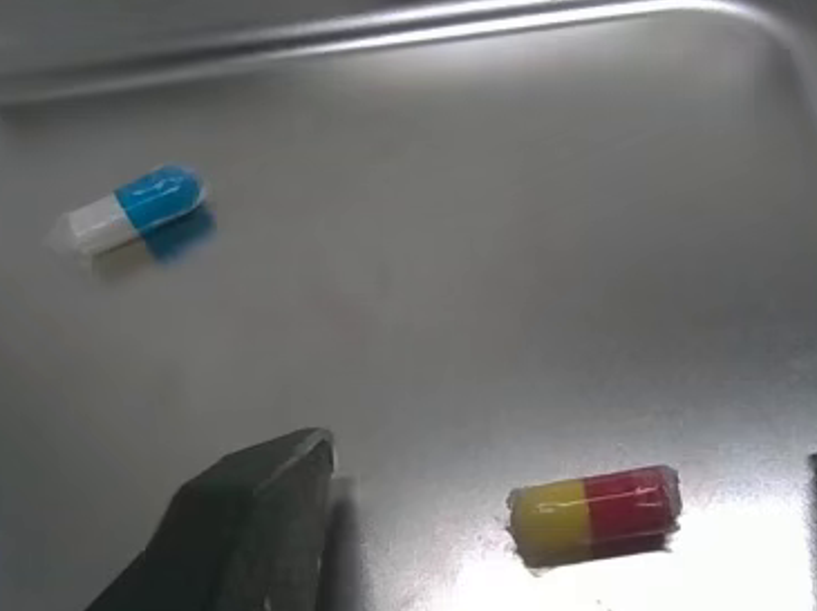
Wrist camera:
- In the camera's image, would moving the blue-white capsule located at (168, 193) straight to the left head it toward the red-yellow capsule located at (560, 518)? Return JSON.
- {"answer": "no"}
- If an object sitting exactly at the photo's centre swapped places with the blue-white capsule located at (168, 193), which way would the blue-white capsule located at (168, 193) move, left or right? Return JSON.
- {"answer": "right"}
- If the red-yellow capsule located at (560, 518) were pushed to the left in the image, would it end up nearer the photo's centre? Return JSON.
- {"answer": "yes"}
